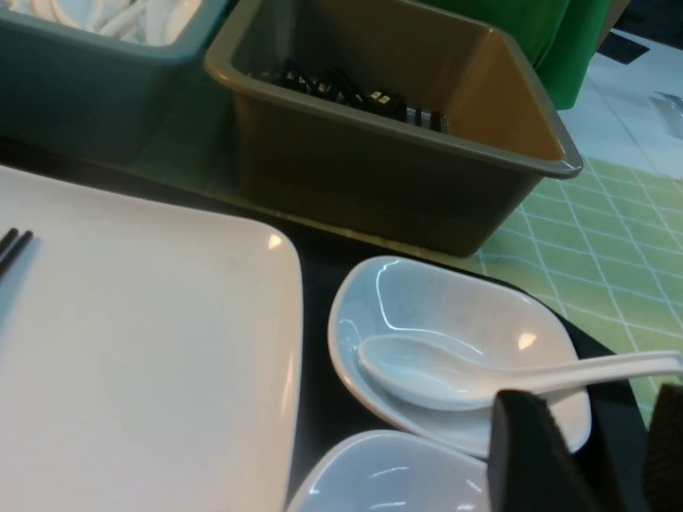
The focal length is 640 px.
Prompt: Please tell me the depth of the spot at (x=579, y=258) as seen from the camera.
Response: about 440 mm

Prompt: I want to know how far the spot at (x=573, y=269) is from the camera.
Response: about 426 mm

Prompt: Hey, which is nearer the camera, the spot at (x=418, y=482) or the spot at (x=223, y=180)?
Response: the spot at (x=418, y=482)

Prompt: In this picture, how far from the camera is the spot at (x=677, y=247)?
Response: about 484 mm

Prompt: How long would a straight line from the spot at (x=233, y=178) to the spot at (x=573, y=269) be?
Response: about 230 mm

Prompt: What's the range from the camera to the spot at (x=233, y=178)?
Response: about 408 mm

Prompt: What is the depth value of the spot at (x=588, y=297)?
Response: about 403 mm

